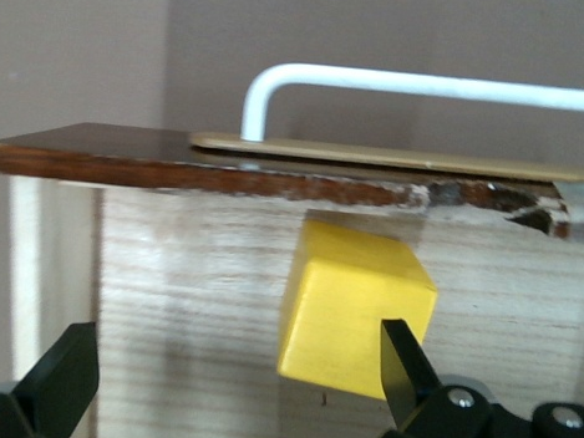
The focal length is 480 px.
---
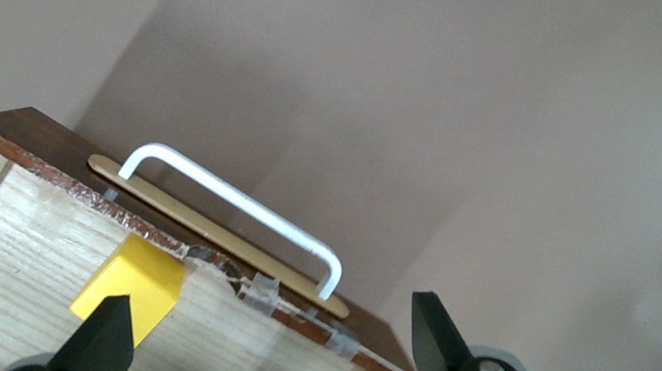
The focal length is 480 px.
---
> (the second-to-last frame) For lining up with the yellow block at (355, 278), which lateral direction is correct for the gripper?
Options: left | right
right
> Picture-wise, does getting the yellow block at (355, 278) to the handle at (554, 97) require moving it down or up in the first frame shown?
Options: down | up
up
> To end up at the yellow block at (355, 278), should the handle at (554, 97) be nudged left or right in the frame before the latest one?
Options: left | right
left
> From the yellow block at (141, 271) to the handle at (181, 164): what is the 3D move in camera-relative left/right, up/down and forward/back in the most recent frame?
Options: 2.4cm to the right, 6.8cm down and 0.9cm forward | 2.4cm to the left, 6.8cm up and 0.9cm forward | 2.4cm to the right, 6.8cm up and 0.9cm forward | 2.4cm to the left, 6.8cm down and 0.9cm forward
2.4cm to the right, 6.8cm up and 0.9cm forward
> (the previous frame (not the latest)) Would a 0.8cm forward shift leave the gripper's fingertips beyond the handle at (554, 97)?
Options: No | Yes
No
